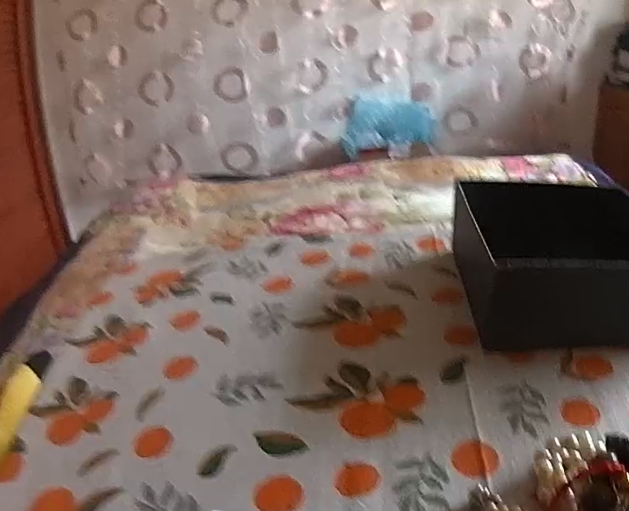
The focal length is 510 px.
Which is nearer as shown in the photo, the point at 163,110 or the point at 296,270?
the point at 296,270

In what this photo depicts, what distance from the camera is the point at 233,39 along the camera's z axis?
6.322 ft

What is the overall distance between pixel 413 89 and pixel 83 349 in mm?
1992

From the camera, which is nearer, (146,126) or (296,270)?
(296,270)

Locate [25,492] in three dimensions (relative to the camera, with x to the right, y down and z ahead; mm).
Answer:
(-159, 106, 212)

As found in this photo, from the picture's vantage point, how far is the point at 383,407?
0.769 ft

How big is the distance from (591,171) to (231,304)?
1406 mm

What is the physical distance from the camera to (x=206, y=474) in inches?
8.31

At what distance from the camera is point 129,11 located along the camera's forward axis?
6.026 feet

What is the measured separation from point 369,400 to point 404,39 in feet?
6.63

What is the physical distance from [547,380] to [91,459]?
9.48 inches

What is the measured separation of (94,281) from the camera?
3.067ft

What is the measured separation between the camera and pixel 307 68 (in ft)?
6.58

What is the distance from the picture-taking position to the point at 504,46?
1.94 m

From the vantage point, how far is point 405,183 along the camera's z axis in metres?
1.38

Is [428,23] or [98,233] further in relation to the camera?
[428,23]

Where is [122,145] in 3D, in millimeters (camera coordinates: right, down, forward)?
(-846, -503, 2072)
